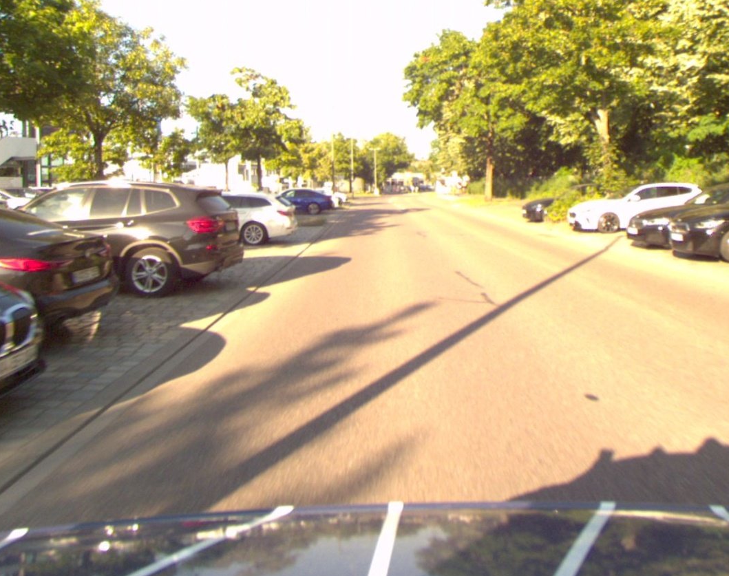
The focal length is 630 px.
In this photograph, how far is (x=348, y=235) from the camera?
21.0 meters

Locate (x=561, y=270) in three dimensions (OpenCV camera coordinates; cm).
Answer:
(387, -37, 1210)

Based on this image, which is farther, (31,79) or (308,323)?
(31,79)

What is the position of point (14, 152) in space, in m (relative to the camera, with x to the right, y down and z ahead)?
(-20.76, -8.18, 37.72)

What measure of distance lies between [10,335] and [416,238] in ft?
49.5

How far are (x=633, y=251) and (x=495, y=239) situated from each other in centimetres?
474

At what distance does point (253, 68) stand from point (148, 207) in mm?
18374

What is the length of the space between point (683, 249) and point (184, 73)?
63.0 feet

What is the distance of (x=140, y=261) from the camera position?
354 inches

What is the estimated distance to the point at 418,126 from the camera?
47364 mm

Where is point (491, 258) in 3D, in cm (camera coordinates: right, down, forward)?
(284, -67, 1370)

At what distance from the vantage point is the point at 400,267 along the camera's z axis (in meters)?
12.6

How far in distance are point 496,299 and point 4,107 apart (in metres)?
12.2

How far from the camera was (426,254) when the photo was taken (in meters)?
14.6

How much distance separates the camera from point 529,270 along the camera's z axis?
11820 mm

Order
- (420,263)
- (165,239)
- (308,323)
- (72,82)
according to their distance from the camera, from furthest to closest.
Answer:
(72,82)
(420,263)
(165,239)
(308,323)

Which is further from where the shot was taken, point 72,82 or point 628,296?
point 72,82

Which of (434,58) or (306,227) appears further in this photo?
(434,58)

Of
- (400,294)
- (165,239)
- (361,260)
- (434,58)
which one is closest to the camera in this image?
(165,239)

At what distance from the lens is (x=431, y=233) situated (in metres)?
20.7

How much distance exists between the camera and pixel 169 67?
22268 millimetres

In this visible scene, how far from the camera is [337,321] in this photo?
8013 mm

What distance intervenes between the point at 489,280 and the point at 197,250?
4741mm
